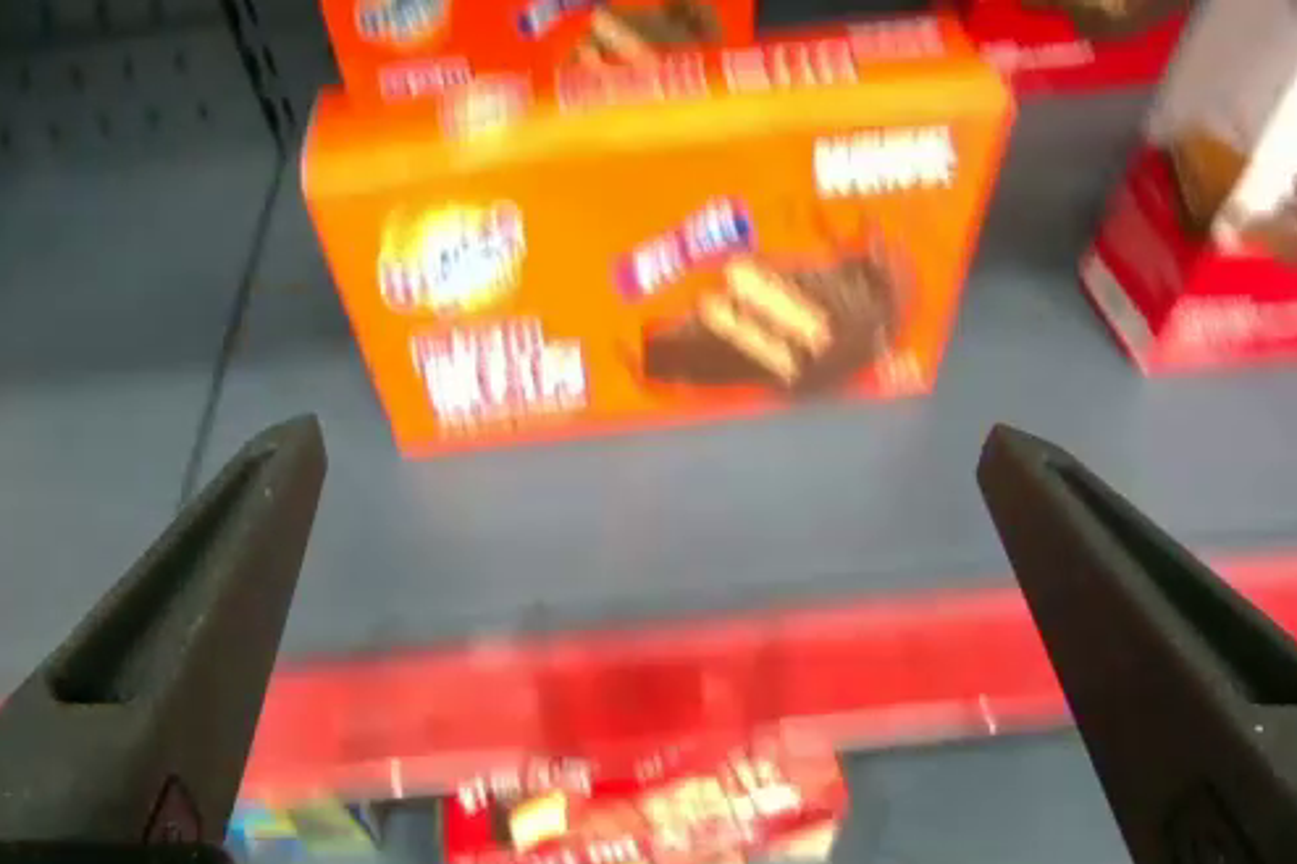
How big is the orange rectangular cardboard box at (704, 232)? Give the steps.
Physical size: about 18.8 cm
Edge pixels: (337, 282), (988, 194)
Size in the image = sqrt((988 - 337)^2 + (282 - 194)^2) = 657 px
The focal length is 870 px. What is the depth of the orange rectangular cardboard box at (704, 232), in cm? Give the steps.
Depth = focal length * physical size / size in the image = 870 * 18.8 / 657 = 24.9 cm
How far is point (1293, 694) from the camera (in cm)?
7.9
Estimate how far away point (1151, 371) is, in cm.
29.5
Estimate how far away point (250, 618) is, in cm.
9.8
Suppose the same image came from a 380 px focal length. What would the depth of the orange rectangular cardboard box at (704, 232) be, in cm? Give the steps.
Depth = focal length * physical size / size in the image = 380 * 18.8 / 657 = 10.9 cm
